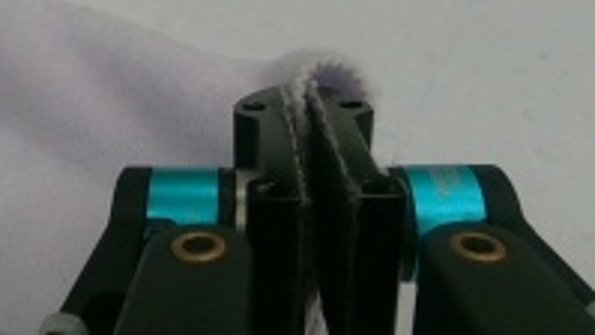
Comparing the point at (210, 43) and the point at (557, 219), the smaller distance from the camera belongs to the point at (557, 219).
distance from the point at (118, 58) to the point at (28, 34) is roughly 2.8cm
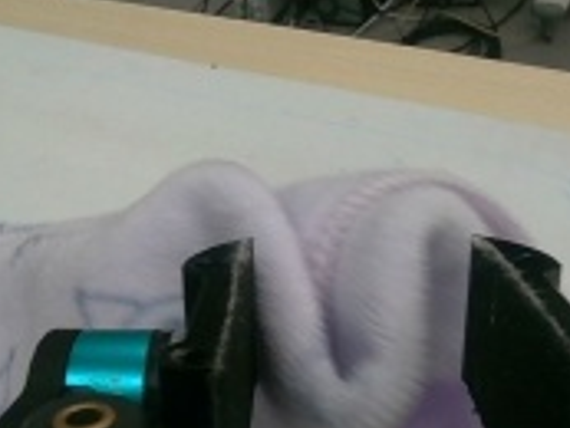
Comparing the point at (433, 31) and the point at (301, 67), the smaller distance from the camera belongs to the point at (301, 67).
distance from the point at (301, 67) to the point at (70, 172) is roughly 13.6cm
